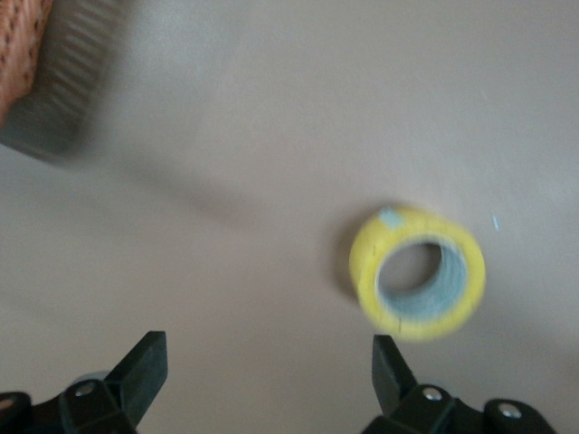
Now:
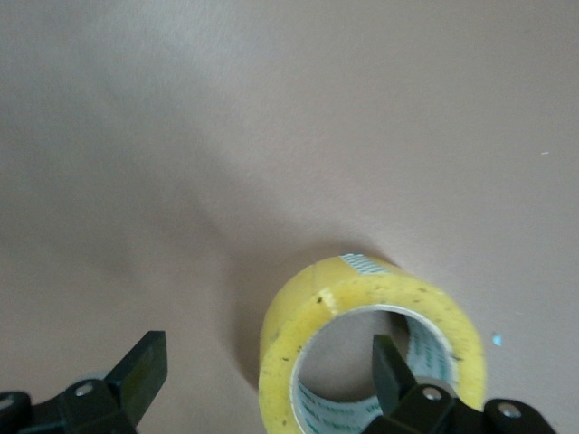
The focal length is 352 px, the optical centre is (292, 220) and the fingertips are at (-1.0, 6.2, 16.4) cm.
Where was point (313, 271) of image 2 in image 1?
[367, 234]
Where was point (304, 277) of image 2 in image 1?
[363, 237]
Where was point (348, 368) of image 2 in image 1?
[409, 271]
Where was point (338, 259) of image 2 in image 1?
[378, 222]
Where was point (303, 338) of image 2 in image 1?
[374, 270]
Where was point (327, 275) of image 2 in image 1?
[374, 232]
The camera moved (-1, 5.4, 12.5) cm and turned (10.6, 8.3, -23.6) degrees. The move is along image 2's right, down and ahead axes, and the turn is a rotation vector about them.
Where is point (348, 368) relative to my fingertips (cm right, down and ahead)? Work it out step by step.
Match in image 1: (409, 271)
Lens distortion: small
Corrected for the turn = (409, 271) rotated by (-10.6, -8.3, 23.6) degrees = (317, 370)
Disparity in x = 317 - 348 = -31 px
Pixels from centre = 317 - 292 = 25 px
Depth = (focal length × move right - pixels from centre × move ahead) / disparity = (352 × (-1) - 25 × 12.5) / (-31) = (-352 - 312.5) / (-31) = -664.5 / (-31) = 21.4 cm
Right of the camera = (x - centre x) × depth / focal length = (348 - 292) × 21.4 / 352 = 3.4 cm
Down from the camera = (y - centre y) × depth / focal length = (368 - 220) × 21.4 / 352 = 9.0 cm
Offset = (right, down, depth) - fingertips = (3.4, 9.0, 21.4) - (-1.0, 6.2, 16.4) = (4.4, 2.8, 5.0) cm
Between the fingers? no
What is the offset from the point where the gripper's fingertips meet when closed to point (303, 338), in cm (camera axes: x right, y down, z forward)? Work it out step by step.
Match in image 1: (374, 270)
Lens distortion: small
Corrected for the turn = (374, 270) rotated by (-10.6, -8.3, 23.6) degrees = (285, 355)
Disparity in x = 285 - 303 = -18 px
Pixels from centre = 285 - 292 = -7 px
Depth = (focal length × move right - pixels from centre × move ahead) / disparity = (352 × (-1) - (-7) × 12.5) / (-18) = (-352 - (-87.5)) / (-18) = -264.5 / (-18) = 14.7 cm
Right of the camera = (x - centre x) × depth / focal length = (303 - 292) × 14.7 / 352 = 0.5 cm
Down from the camera = (y - centre y) × depth / focal length = (338 - 220) × 14.7 / 352 = 4.9 cm
Offset = (right, down, depth) - fingertips = (0.5, 4.9, 14.7) - (-1.0, 6.2, 16.4) = (1.5, -1.3, -1.7) cm
Between the fingers? maybe
